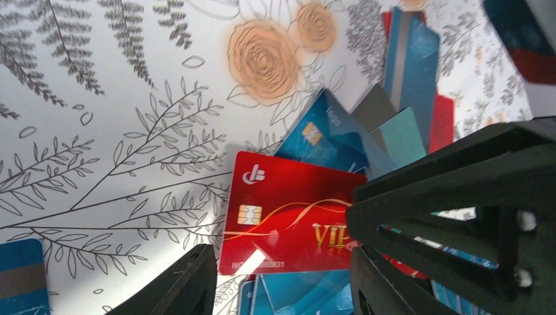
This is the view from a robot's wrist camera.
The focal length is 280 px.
For the red VIP card at (286, 236), the stationary target, which direction must the propped-up red card at (442, 111) be moved horizontally in the image? Answer: Left
To put the propped-up red card at (442, 111) where the blue card at (23, 292) is, should it go right or left in the photo? Answer: Left
For the propped-up red card at (442, 111) to reach the blue card at (23, 292), which depth direction relative to the camera is needed: farther or closer? Answer: Closer
